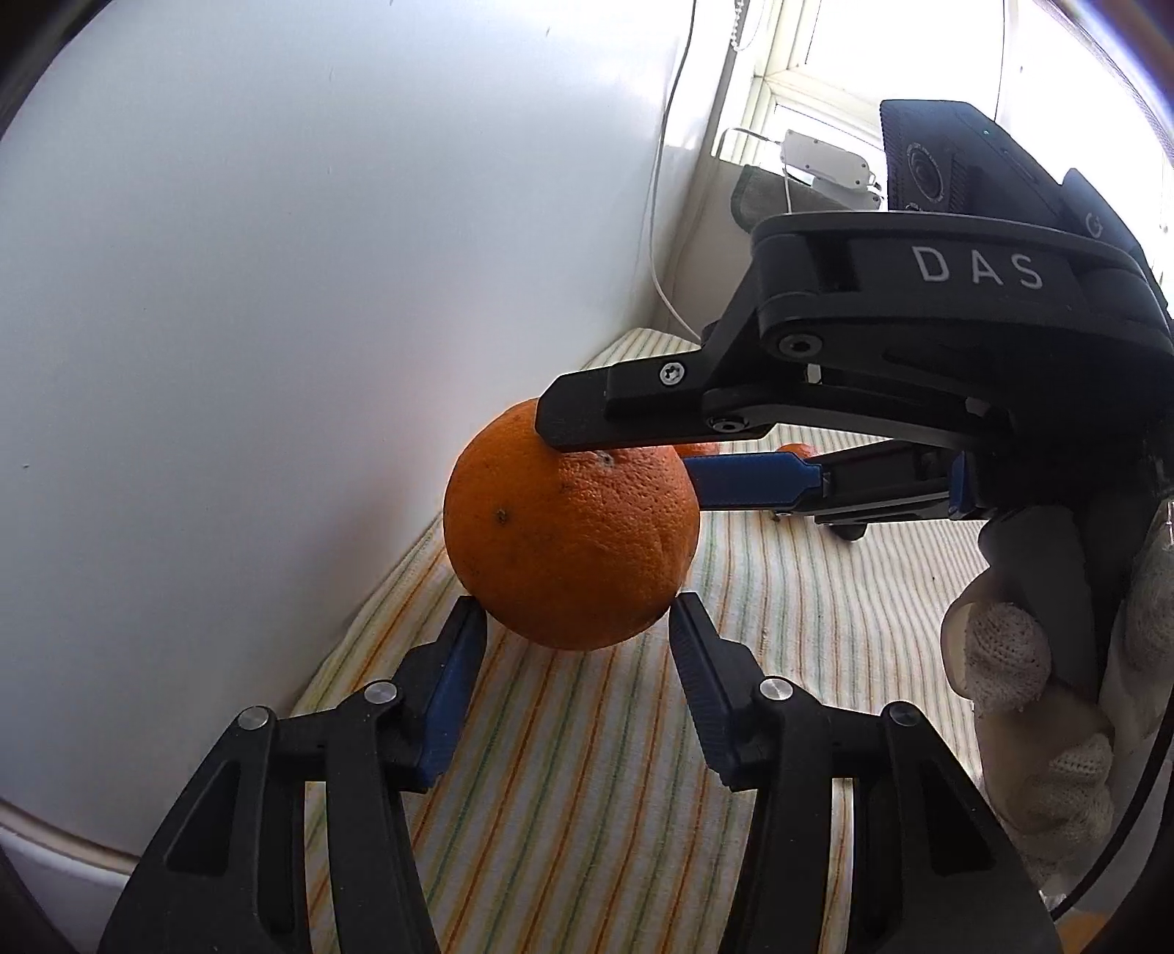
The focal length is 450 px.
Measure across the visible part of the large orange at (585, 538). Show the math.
Real size ~ 6.6 cm
Edge pixels: (446, 490), (686, 573)
Size in pixels = sqrt((686 - 446)**2 + (573 - 490)**2) = 254 px
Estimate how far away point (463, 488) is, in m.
0.114
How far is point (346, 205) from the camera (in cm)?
7.0
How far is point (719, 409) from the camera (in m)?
0.081
